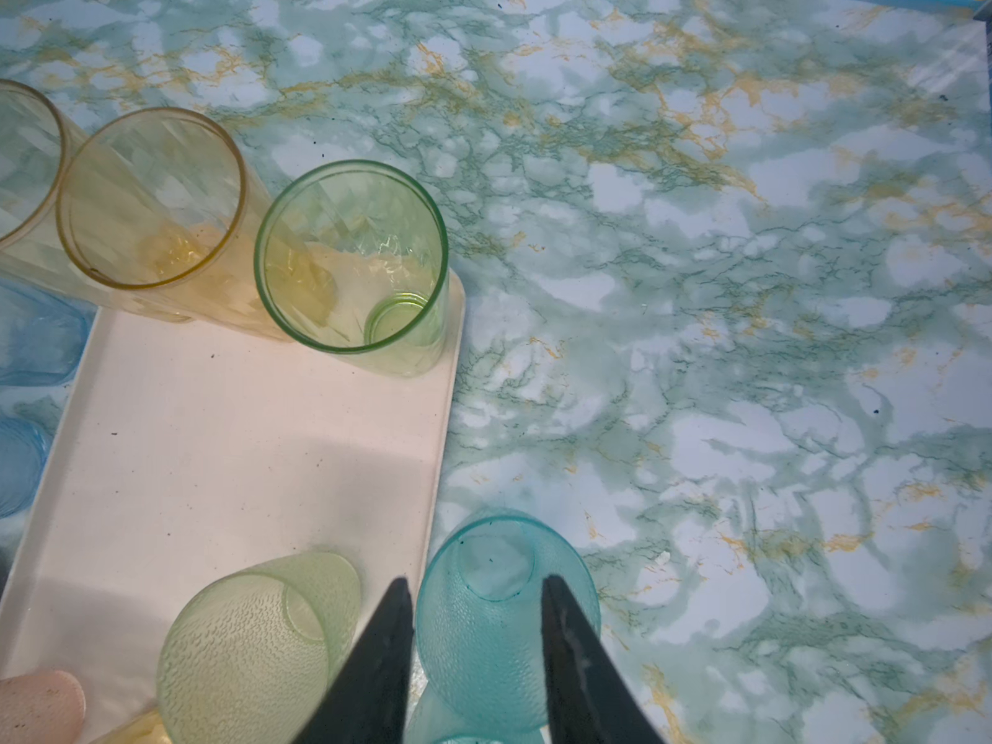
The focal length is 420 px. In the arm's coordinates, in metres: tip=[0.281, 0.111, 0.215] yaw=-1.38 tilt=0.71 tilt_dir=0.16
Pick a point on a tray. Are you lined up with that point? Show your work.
Tray: pixel (237, 451)
Going straight down, the gripper lands at: (461, 540)
Error right in the picture ≈ -0.158 m
Error up in the picture ≈ 0.042 m
Picture right, in the arm's axes = (cos(yaw), sin(yaw)) = (cos(-1.38), sin(-1.38)) = (0.190, -0.982)
Picture up, in the arm's axes = (-sin(yaw), cos(yaw)) = (0.982, 0.190)
Move = error right × picture right + error up × picture up = -0.158 × (0.190, -0.982) + 0.042 × (0.982, 0.190) = (0.011, 0.163) m
New position = tip + move = (0.281, 0.111) + (0.011, 0.163) = (0.292, 0.274) m
Length of the move = √(0.011² + 0.163²) = 0.163 m
Lined up (within 0.02 m)? 0.163 ≥ 0.02, so no
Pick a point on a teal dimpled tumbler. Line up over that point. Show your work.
Teal dimpled tumbler: pixel (489, 701)
Going straight down, the gripper lands at: (461, 540)
Error right in the picture ≈ 0.012 m
Error up in the picture ≈ -0.058 m
Picture right, in the arm's axes = (cos(yaw), sin(yaw)) = (cos(-1.38), sin(-1.38)) = (0.190, -0.982)
Picture up, in the arm's axes = (-sin(yaw), cos(yaw)) = (0.982, 0.190)
Move = error right × picture right + error up × picture up = 0.012 × (0.190, -0.982) + (-0.058) × (0.982, 0.190) = (-0.055, -0.023) m
New position = tip + move = (0.281, 0.111) + (-0.055, -0.023) = (0.226, 0.088) m
Length of the move = √((-0.055)² + (-0.023)²) = 0.060 m
Already lined up (within 0.02 m)? 0.060 ≥ 0.02, so no
